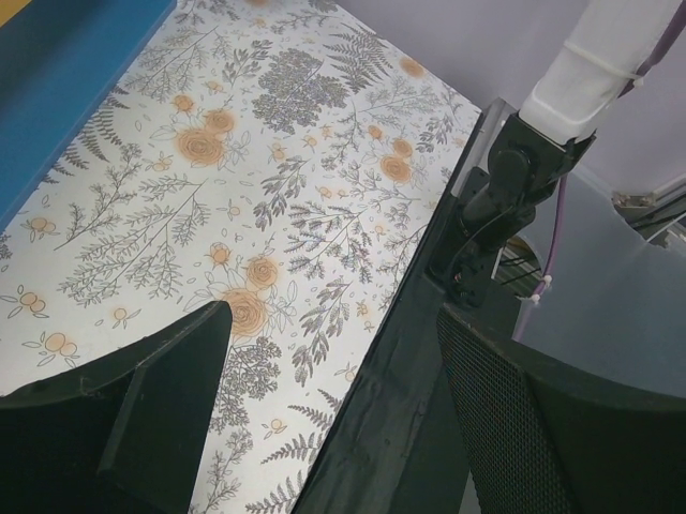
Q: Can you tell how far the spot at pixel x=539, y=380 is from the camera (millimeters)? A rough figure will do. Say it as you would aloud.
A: seventy-nine millimetres
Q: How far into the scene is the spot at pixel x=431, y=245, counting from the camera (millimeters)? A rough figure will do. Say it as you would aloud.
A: four hundred sixty millimetres
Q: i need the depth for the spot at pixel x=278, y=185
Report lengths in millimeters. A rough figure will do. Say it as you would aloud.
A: four hundred sixteen millimetres
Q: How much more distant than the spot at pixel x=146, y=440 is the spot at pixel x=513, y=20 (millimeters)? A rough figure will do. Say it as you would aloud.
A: four hundred ninety-two millimetres
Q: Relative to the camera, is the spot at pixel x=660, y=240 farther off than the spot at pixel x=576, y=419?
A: yes
